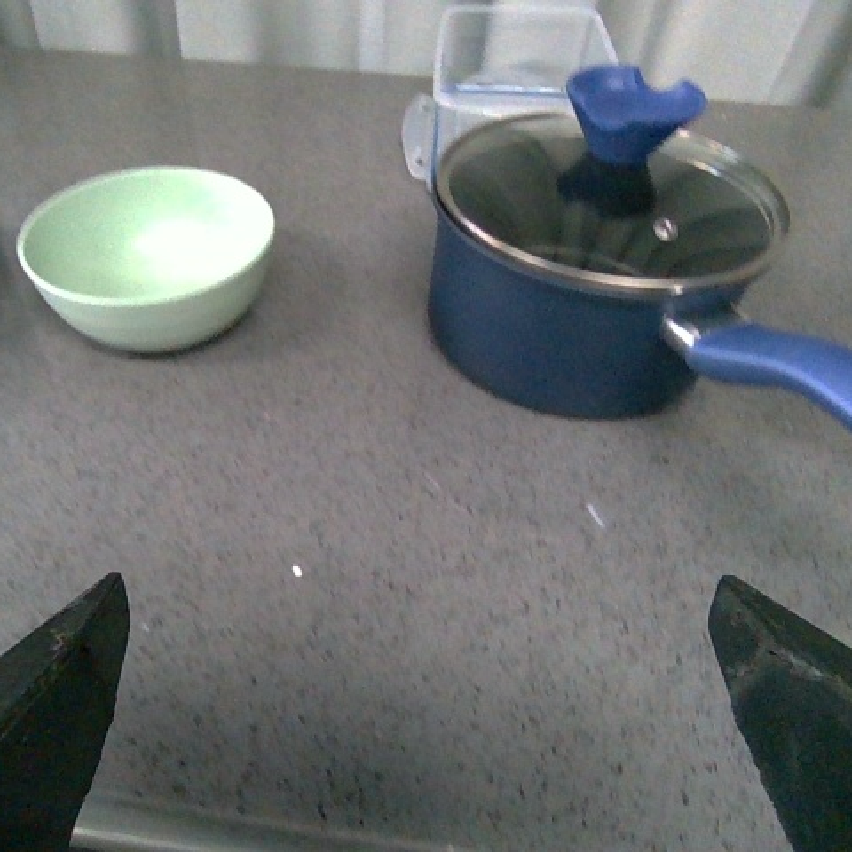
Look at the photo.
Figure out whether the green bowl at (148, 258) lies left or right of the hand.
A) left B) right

A

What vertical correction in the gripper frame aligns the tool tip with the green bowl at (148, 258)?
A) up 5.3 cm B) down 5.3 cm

B

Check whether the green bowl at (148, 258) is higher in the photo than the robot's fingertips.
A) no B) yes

B

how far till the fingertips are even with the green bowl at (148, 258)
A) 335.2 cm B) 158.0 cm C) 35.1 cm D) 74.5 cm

C

